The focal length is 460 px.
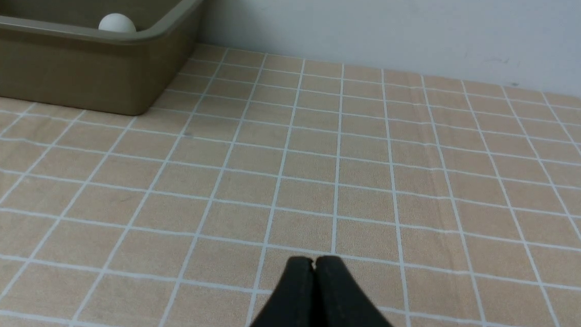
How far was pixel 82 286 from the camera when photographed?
28.5 centimetres

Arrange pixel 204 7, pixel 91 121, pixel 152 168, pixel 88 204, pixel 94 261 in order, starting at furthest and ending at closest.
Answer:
1. pixel 204 7
2. pixel 91 121
3. pixel 152 168
4. pixel 88 204
5. pixel 94 261

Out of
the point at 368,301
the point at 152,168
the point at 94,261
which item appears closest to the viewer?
the point at 368,301

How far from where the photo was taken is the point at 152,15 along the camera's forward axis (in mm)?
556

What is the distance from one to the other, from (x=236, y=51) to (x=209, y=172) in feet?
0.787

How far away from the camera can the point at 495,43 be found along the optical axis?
53.6 cm

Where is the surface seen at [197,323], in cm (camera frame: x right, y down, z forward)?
(-5.4, 9.3, 27.1)

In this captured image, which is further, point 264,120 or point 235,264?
point 264,120

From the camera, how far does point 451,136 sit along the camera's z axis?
1.513 feet

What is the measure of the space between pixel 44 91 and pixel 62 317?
0.241 meters

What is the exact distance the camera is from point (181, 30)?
1.507ft

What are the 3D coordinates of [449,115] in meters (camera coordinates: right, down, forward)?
(0.170, -0.051, 0.494)

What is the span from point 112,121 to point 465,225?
318 millimetres

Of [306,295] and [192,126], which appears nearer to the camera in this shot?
[306,295]

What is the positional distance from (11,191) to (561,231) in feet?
1.374

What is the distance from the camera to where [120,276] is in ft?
0.960

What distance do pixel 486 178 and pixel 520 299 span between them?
13.2 centimetres

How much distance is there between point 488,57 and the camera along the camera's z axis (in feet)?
1.795

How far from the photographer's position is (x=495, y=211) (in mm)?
374

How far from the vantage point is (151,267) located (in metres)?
0.300

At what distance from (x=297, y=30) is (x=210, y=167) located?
0.252m

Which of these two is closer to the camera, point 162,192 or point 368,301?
point 368,301

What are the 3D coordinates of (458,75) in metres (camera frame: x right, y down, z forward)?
(0.205, -0.107, 0.566)
